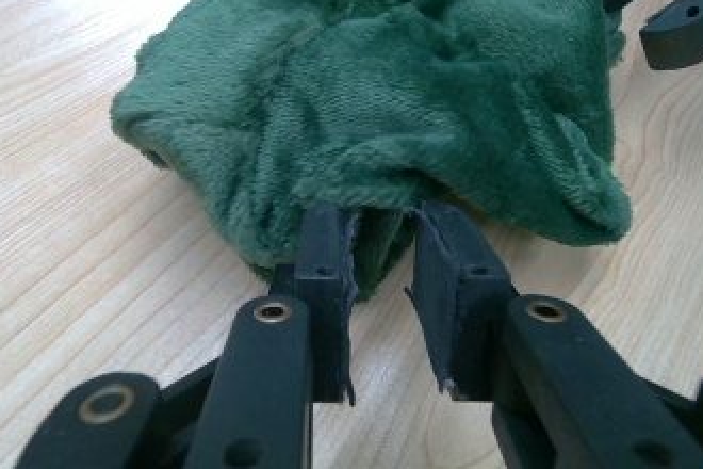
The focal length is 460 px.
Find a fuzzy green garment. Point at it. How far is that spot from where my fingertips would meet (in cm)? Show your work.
Where the fingertips would meet: at (372, 244), depth: about 11.4 cm
Fuzzy green garment: at (371, 84), depth: about 11.9 cm
Forward = object depth - fingertip depth = 11.9 - 11.4 = 0.5 cm
Right of the fingertips: about 0.1 cm
Down from the fingertips: about -4.1 cm
Straight-line distance = sqrt(forward^2 + right^2 + down^2) = sqrt(0.5^2 + 0.1^2 + (-4.1)^2) = 4.1 cm
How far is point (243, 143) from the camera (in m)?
0.116
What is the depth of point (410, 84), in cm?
11.7
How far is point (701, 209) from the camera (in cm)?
16.5
